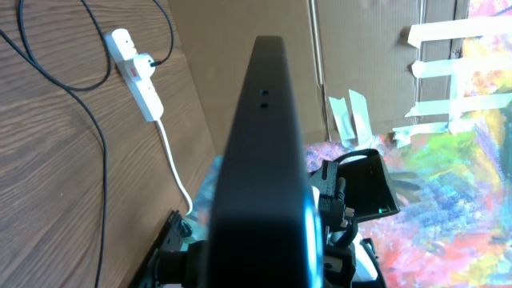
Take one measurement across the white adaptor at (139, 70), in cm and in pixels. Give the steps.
Actual span ≈ 20.4 cm
Endpoints: (117, 29), (162, 114)
Apparent span = √((162 - 117)² + (114 - 29)²) = 96 px
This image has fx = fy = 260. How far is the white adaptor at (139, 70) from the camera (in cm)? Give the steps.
Distance from the camera = focal length · actual span / apparent span = 260 · 20.4 / 96 = 55.2 cm
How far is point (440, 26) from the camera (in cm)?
76.0
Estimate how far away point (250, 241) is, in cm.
4.5
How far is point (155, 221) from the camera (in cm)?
60.2
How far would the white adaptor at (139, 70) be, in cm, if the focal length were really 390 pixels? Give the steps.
Distance from the camera = focal length · actual span / apparent span = 390 · 20.4 / 96 = 82.9 cm
